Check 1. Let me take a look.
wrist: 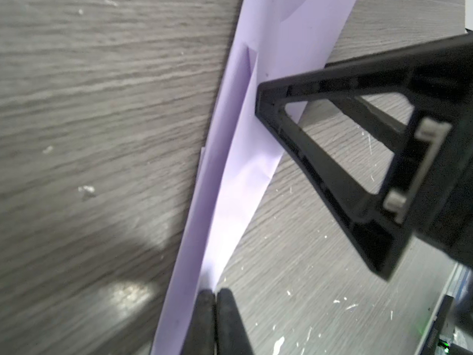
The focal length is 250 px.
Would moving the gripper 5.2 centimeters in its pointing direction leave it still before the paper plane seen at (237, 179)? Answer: no
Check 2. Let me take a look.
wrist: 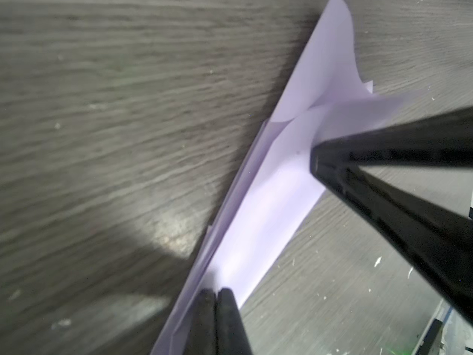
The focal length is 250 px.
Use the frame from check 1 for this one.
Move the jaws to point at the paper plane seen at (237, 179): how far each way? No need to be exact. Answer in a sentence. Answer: Getting the TCP in line with the paper plane seen at (237, 179) takes 1 centimeter to the right and 3 centimeters up.
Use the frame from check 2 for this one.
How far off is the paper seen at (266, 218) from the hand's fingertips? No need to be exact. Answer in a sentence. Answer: The gap between the jaw tips and the paper seen at (266, 218) is about 4 centimeters.
